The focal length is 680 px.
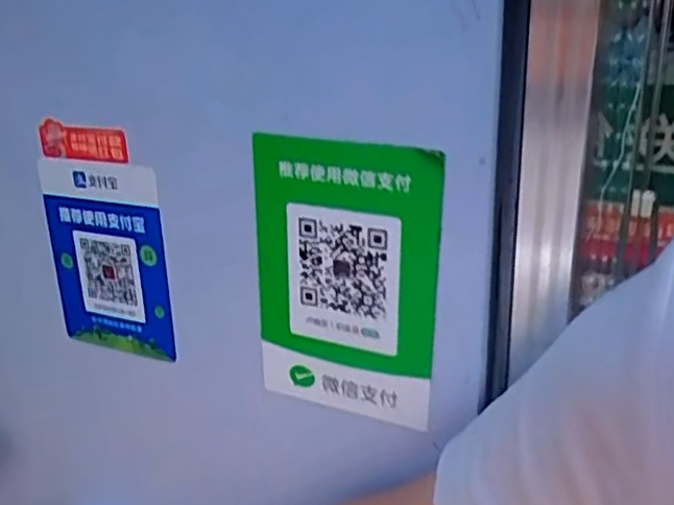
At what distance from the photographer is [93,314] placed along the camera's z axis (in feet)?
1.80

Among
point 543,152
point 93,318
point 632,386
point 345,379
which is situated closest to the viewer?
point 632,386

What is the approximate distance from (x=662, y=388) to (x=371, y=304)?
220mm

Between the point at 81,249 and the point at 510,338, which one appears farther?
the point at 81,249

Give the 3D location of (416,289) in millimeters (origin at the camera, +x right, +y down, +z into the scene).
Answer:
(48, 22, 409)

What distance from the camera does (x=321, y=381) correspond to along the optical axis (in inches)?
18.13

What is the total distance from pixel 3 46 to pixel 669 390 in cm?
41.1

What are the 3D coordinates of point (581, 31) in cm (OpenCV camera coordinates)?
(11.6, -10.5, 32.5)

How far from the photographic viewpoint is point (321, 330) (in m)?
0.45

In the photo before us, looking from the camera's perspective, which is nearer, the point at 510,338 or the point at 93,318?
the point at 510,338

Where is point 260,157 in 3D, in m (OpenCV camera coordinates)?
(-0.047, -0.059, 0.420)

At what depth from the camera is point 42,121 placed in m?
0.52

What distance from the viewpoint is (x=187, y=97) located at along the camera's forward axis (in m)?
0.36

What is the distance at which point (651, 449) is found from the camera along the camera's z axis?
224mm

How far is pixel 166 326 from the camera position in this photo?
51.0cm

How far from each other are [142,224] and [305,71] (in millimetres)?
187

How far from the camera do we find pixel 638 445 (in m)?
0.23

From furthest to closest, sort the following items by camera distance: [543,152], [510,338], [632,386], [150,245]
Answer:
[150,245] → [510,338] → [543,152] → [632,386]

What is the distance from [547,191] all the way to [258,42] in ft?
0.54

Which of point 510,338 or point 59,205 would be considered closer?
point 510,338

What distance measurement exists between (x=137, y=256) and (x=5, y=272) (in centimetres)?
23.5

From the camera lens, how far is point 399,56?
0.45 meters

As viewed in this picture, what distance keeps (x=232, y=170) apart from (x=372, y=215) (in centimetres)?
10.2
